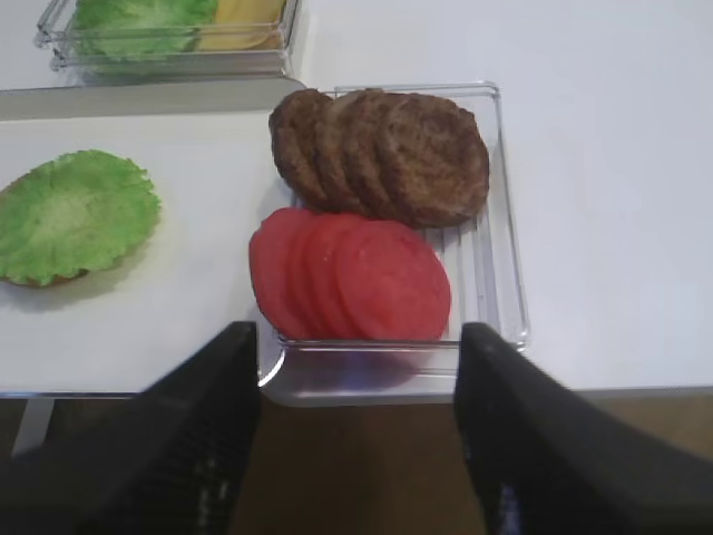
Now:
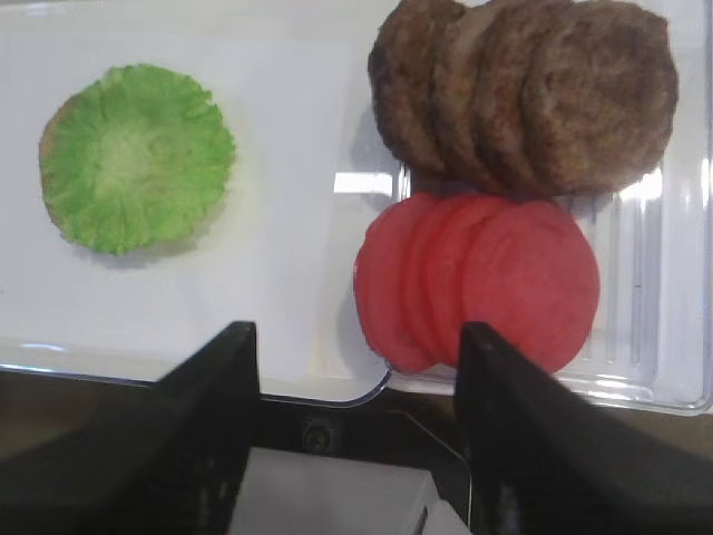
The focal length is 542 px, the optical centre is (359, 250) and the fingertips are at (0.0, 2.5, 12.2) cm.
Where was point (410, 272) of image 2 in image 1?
[293, 256]
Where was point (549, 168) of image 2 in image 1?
[398, 189]
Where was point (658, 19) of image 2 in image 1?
[468, 112]
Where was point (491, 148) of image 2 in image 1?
[357, 175]
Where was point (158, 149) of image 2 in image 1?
[94, 208]
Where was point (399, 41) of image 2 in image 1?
[291, 105]
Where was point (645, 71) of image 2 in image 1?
[463, 144]
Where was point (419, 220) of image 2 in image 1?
[302, 224]
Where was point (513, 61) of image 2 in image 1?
[368, 120]
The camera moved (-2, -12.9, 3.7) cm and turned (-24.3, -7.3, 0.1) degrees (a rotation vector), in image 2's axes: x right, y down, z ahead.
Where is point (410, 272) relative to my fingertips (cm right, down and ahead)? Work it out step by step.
Match in image 1: (293, 256)
Lens distortion: small
Without the rotation = (293, 256) rotated by (24.3, 7.3, -0.1) degrees = (360, 13)
Shift in y = 13 - 272 = -259 px
Pixels from centre = 13 - 250 = -237 px
Depth = (focal length * move down - pixels from centre * move ahead) / shift = (542 * (-12.9) - (-237) * 3.7) / (-259) = (-6991.8 - (-876.9)) / (-259) = -6114.9 / (-259) = 23.6 cm
Right of the camera = (x - centre x) * depth / focal length = (410 - 359) * 23.6 / 542 = 2.2 cm
Down from the camera = (y - centre y) * depth / focal length = (272 - 250) * 23.6 / 542 = 1.0 cm
Offset = (right, down, depth) - fingertips = (2.2, 1.0, 23.6) - (0.0, 2.5, 12.2) = (2.2, -1.5, 11.4) cm
Is that point where the fingertips would close? no
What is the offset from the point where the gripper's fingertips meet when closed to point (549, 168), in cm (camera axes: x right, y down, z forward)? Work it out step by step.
Match in image 1: (398, 189)
Lens distortion: small
Without the rotation = (398, 189) rotated by (24.3, 7.3, -0.1) degrees = (481, -77)
Shift in y = -77 - 168 = -245 px
Pixels from centre = -77 - 250 = -327 px
Depth = (focal length * move down - pixels from centre * move ahead) / shift = (542 * (-12.9) - (-327) * 3.7) / (-245) = (-6991.8 - (-1209.9)) / (-245) = -5781.9 / (-245) = 23.6 cm
Right of the camera = (x - centre x) * depth / focal length = (549 - 359) * 23.6 / 542 = 8.3 cm
Down from the camera = (y - centre y) * depth / focal length = (168 - 250) * 23.6 / 542 = -3.6 cm
Offset = (right, down, depth) - fingertips = (8.3, -3.6, 23.6) - (0.0, 2.5, 12.2) = (8.3, -6.1, 11.4) cm
Is that point where the fingertips would close? no
